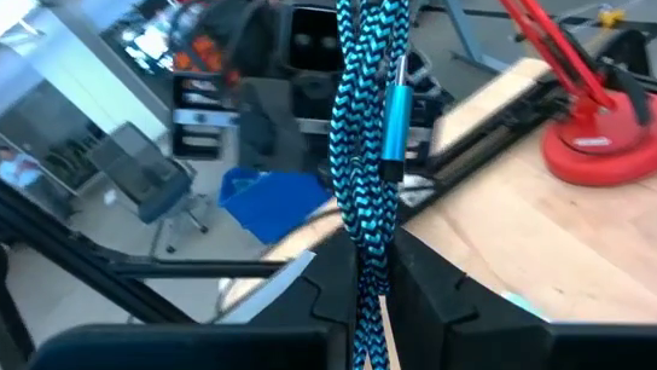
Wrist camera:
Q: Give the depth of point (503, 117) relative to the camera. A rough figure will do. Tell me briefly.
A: Roughly 61 cm from the viewpoint.
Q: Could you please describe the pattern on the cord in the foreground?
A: It has a zigzag pattern in teal and black.
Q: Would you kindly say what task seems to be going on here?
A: The gripper seems to be holding or handling a braided cable above a wooden work surface.
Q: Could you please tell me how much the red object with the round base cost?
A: Sorry, the photo can't show that.
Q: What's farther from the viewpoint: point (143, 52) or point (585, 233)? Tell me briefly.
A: Point (143, 52) is the more distant one.
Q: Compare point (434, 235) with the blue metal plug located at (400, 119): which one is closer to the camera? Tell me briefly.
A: The blue metal plug located at (400, 119), by the look of it.
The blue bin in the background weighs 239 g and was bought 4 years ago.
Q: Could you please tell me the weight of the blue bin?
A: It weighs 239 g.
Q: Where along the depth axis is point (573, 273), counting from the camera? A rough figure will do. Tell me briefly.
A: I'd say 40 cm.
